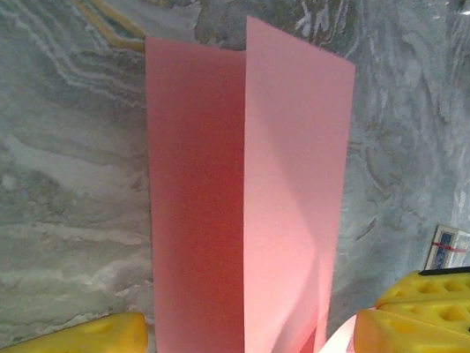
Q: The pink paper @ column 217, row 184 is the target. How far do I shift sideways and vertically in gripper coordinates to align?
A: left by 0.8 cm and up by 3.9 cm
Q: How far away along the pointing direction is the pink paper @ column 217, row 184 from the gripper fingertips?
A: 0.8 cm
